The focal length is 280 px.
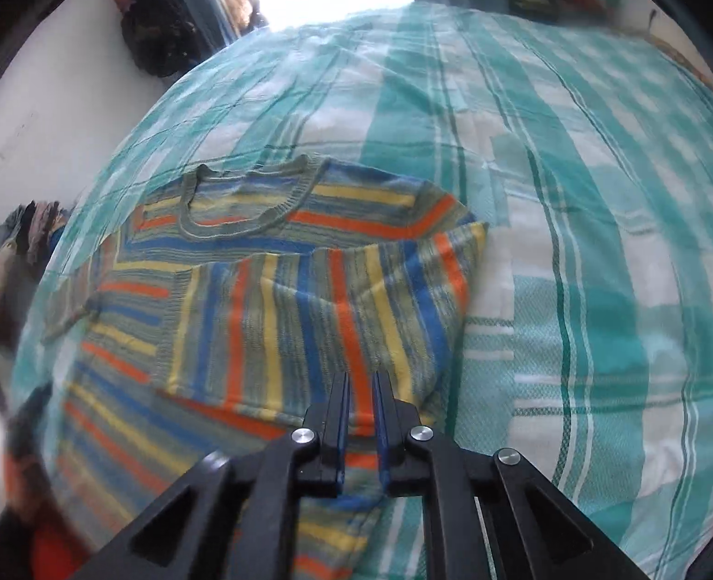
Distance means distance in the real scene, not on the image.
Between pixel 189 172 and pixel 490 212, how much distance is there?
338 millimetres

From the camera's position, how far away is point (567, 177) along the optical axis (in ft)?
0.72

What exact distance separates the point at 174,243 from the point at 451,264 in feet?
0.88

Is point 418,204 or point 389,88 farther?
point 389,88

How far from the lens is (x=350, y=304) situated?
188 millimetres

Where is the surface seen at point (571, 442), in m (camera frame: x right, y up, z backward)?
(0.137, -0.093, -0.122)

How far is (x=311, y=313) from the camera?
0.19 metres

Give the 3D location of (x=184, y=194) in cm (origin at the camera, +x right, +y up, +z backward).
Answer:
(-20.6, 11.8, -28.7)

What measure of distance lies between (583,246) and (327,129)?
283mm

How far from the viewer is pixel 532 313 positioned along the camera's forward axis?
16.9 centimetres

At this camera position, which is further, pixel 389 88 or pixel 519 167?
pixel 389 88

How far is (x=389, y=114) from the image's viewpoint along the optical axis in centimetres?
28.7

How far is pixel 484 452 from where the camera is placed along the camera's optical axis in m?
0.14

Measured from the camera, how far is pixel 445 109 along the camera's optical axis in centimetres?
28.3

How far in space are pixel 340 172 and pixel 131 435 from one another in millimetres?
300

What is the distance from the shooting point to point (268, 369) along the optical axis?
175mm

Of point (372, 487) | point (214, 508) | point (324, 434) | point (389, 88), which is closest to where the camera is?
point (214, 508)
